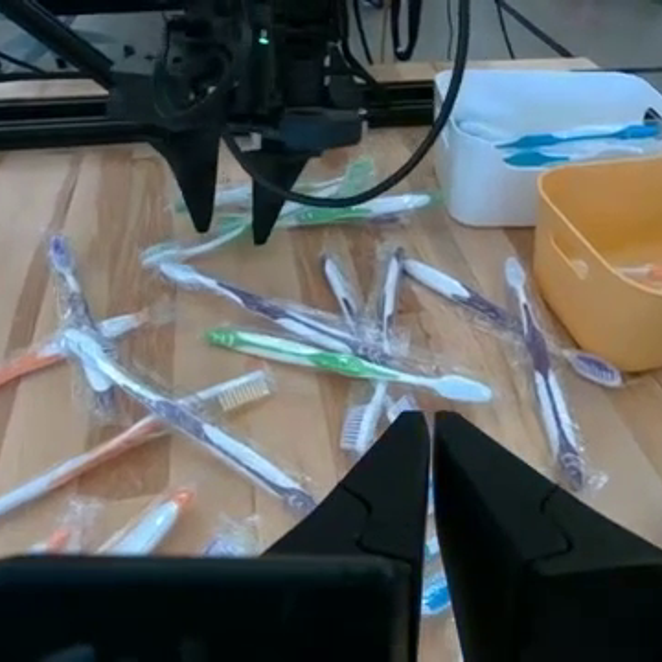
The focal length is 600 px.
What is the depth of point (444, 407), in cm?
35.5
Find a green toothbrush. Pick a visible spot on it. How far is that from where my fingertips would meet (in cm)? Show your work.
Where the fingertips would meet: pixel (430, 435), depth ~ 10.9 cm
Green toothbrush: pixel (265, 346), depth ~ 37.6 cm
Forward = object depth - fingertip depth = 37.6 - 10.9 = 26.7 cm
Right of the fingertips ~ -7.8 cm
Down from the fingertips ~ -1.0 cm
Distance = sqrt(forward**2 + right**2 + down**2) = sqrt(26.7**2 + (-7.8)**2 + (-1.0)**2) = 27.8 cm
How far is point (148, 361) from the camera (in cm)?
37.2
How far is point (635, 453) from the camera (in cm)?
33.9
